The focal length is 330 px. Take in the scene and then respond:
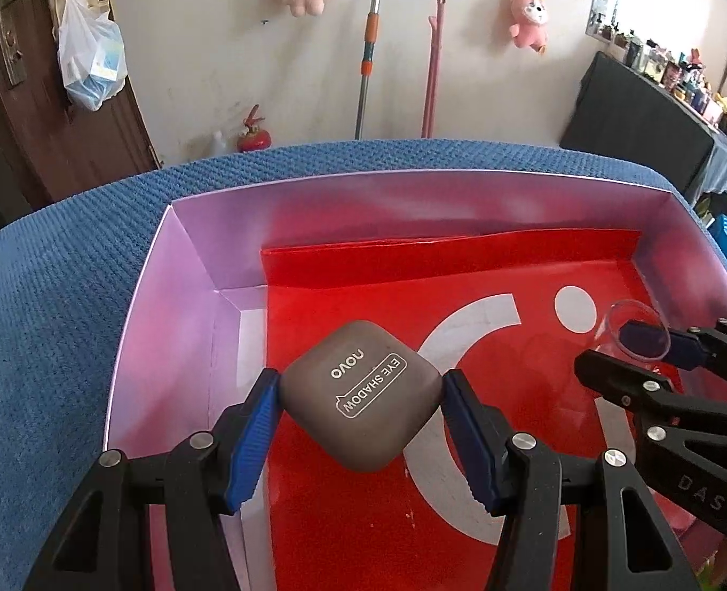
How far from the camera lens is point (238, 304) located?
6.83 inches

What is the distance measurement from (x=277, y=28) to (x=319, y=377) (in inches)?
45.13

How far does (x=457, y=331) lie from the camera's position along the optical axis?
0.166 metres

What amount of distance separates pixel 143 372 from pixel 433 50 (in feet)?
3.588

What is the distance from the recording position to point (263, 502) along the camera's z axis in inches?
4.67

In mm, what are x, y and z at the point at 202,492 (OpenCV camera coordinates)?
(-35, 43, 56)

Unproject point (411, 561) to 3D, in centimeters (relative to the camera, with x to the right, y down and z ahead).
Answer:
(2.1, 11.2, 10.5)

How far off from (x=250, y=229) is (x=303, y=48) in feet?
3.524

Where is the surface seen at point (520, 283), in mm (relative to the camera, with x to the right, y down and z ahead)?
(93, -7, 180)

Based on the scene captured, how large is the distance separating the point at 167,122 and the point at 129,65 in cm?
30.7

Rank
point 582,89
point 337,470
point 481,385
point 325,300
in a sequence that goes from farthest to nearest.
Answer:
1. point 582,89
2. point 325,300
3. point 481,385
4. point 337,470

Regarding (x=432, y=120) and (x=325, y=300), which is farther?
(x=432, y=120)

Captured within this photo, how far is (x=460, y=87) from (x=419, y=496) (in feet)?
4.262

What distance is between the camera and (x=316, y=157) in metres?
0.256

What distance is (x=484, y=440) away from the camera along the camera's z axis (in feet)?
0.255

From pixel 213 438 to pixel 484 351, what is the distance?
0.133 meters

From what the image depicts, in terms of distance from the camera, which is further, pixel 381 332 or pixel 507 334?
pixel 507 334

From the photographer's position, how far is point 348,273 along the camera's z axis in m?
0.171

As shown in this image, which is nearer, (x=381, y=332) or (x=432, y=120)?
(x=381, y=332)

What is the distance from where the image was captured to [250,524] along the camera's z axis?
0.112m

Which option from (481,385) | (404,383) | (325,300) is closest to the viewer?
(404,383)

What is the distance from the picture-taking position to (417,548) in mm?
108

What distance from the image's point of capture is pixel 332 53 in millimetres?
885
